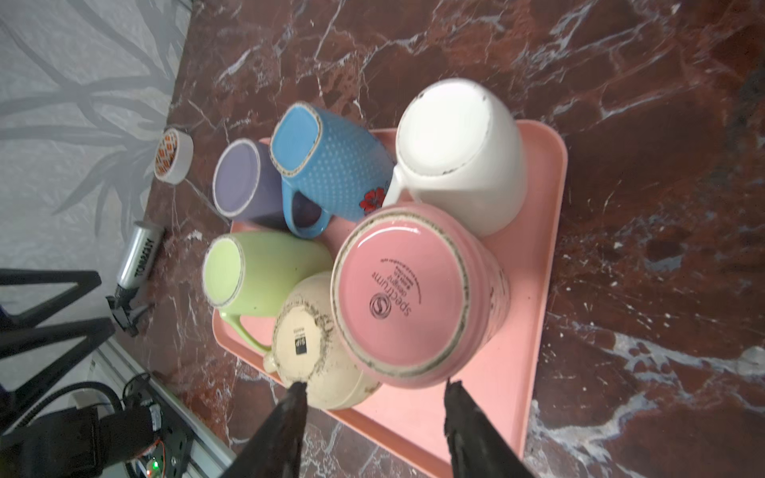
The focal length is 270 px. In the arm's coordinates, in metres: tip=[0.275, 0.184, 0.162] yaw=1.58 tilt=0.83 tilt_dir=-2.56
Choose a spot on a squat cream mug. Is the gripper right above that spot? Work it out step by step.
Squat cream mug: at (315, 351)
Going straight down, the gripper lands at: (406, 373)
Offset right in the image ~ -0.079 m
Offset up in the image ~ -0.001 m
Image right, in the arm's axes = (cos(yaw), sin(yaw)) = (cos(1.58), sin(1.58)) = (-0.009, 1.000)
Image up, in the arm's axes = (-sin(yaw), cos(yaw)) = (-1.000, -0.009)
Move = offset right * image right + offset up * image up = -0.079 * (-0.009, 1.000) + (-0.001) * (-1.000, -0.009) = (0.002, -0.079) m
Target = tip + move = (0.275, 0.184) + (0.002, -0.079) = (0.277, 0.105) m
Distance to move = sqrt(0.002**2 + (-0.079)**2) = 0.079 m
Lined up (within 0.02 m)? 0.079 >= 0.02, so no
